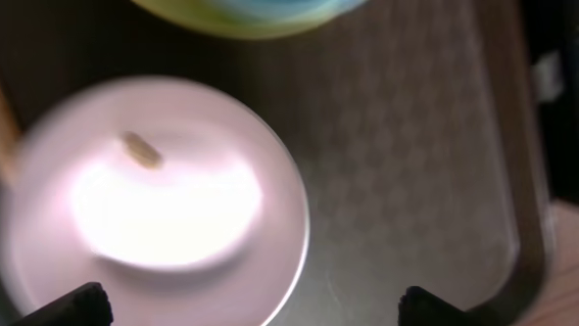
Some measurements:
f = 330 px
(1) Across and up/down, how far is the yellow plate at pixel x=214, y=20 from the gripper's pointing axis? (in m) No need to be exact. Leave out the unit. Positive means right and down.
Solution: [-0.02, -0.07]
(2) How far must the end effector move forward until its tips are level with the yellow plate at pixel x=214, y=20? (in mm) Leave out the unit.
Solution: 116
